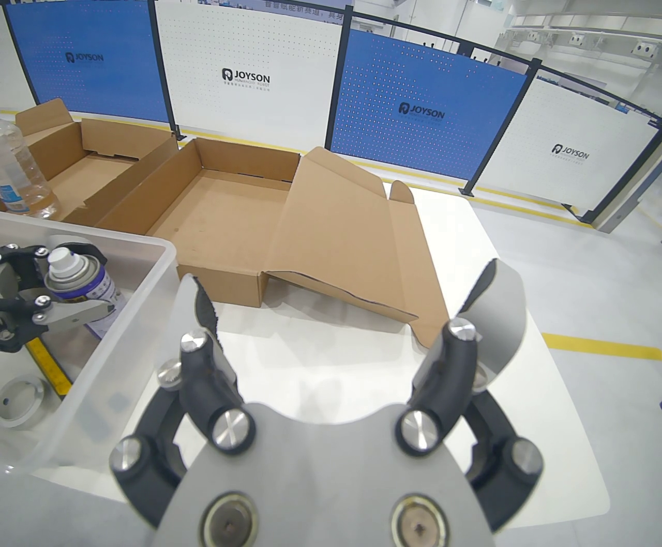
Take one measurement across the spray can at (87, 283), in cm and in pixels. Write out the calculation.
True size ~ 3.9 cm
Edges: (69, 301), (104, 268)
Size in pixels = sqrt((104 - 69)**2 + (301 - 268)**2) = 48 px
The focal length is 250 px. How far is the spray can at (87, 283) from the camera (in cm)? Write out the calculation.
Distance from the camera = focal length * true size / size in pixels = 250 * 3.9 / 48 = 20.3 cm
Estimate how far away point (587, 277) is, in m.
1.816
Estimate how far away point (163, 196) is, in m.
0.402
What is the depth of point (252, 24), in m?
1.738
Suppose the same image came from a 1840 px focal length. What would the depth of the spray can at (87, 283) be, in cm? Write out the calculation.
Distance from the camera = focal length * true size / size in pixels = 1840 * 3.9 / 48 = 149.5 cm
